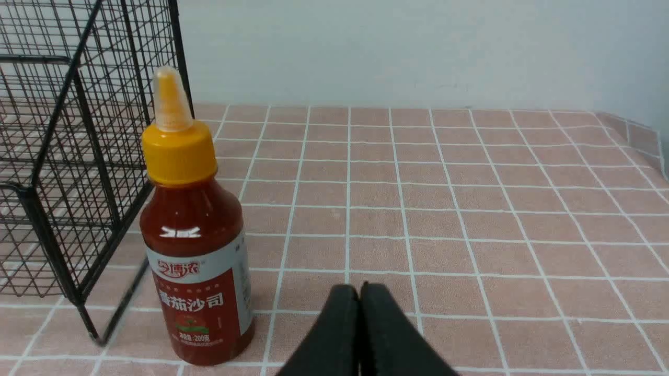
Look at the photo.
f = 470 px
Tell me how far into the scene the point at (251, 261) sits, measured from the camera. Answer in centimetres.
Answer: 36.0 cm
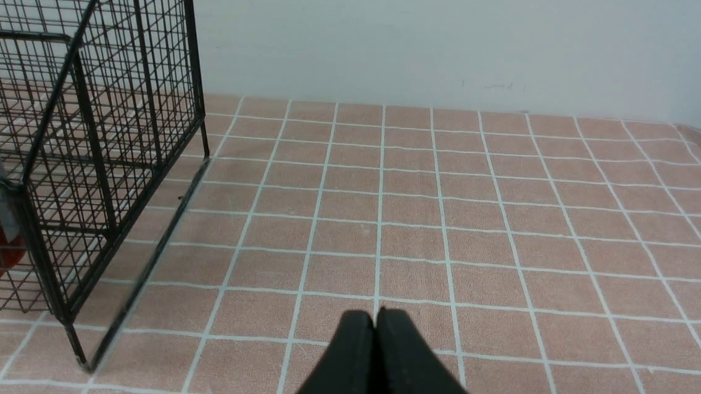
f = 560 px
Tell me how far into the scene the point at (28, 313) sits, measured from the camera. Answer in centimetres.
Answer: 33.2 cm
